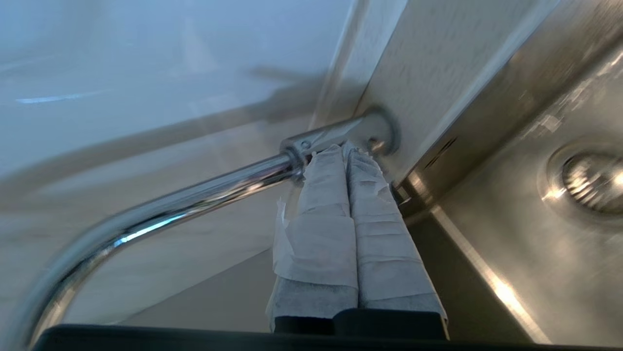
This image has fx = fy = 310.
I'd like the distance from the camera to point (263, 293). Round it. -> Close to 59 cm.
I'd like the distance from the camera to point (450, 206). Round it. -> Close to 56 cm.
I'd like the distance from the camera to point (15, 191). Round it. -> Close to 22 cm.
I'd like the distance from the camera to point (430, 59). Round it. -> Close to 24 cm.
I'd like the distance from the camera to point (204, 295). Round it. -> Close to 57 cm.
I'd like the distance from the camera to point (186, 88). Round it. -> Close to 23 cm.
